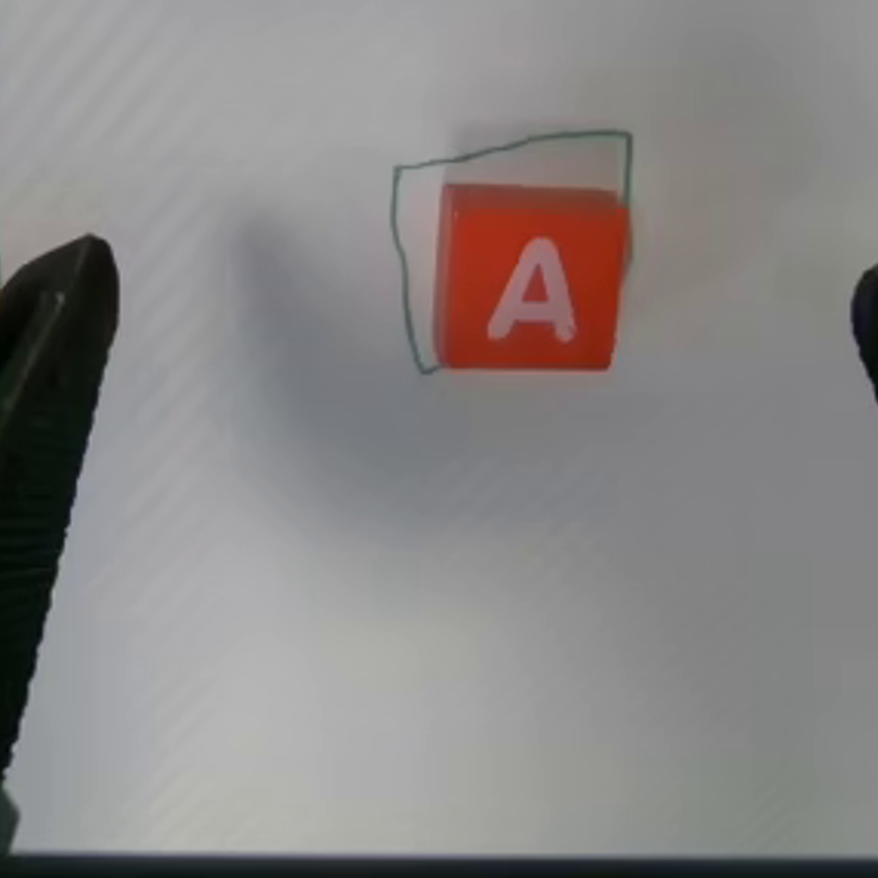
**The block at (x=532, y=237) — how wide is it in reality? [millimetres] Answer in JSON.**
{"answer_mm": 31}

